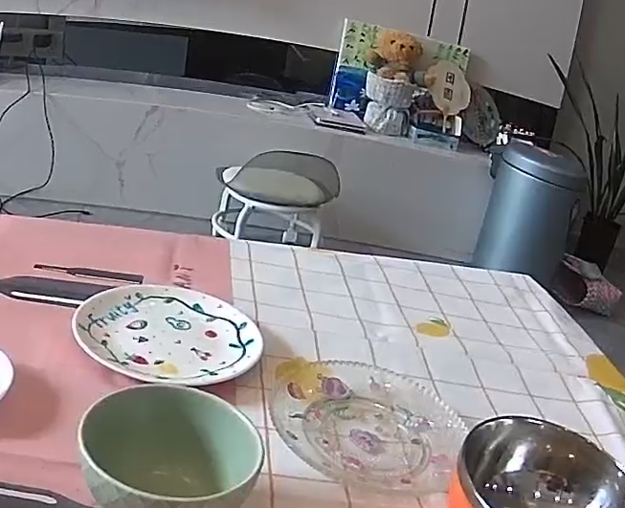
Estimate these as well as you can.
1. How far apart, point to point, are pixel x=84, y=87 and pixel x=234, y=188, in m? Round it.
0.6 meters
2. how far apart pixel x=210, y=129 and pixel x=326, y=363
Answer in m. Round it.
1.4 meters
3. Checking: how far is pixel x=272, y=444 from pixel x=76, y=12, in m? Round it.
1.8 meters
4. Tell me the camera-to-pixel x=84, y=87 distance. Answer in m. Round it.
1.9 meters
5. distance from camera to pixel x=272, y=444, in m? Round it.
0.5 meters
